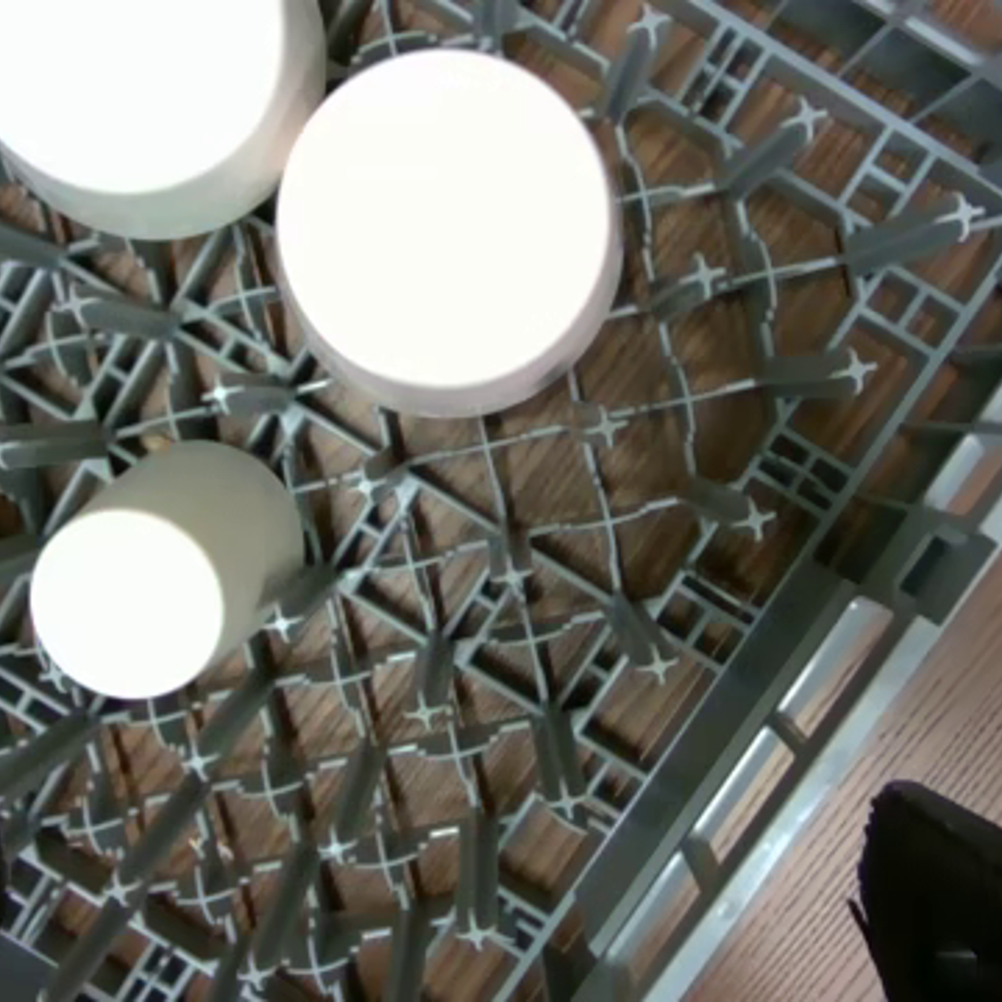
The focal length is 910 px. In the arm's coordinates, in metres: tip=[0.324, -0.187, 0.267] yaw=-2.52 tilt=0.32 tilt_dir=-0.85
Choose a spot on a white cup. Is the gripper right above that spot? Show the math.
White cup: at (168, 560)
Going straight down, the gripper lands at: (454, 513)
Offset right in the picture ≈ -0.080 m
Offset up in the picture ≈ -0.002 m
Picture right, in the arm's axes = (cos(yaw), sin(yaw)) = (cos(-2.52), sin(-2.52)) = (-0.813, -0.582)
Picture up, in the arm's axes = (-sin(yaw), cos(yaw)) = (0.582, -0.813)
Move = offset right × picture right + offset up × picture up = -0.080 × (-0.813, -0.582) + (-0.002) × (0.582, -0.813) = (0.064, 0.048) m
New position = tip + move = (0.324, -0.187) + (0.064, 0.048) = (0.388, -0.139) m
Length of the move = √(0.064² + 0.048²) = 0.080 m
Lined up (within 0.02 m)? 0.080 ≥ 0.02, so no
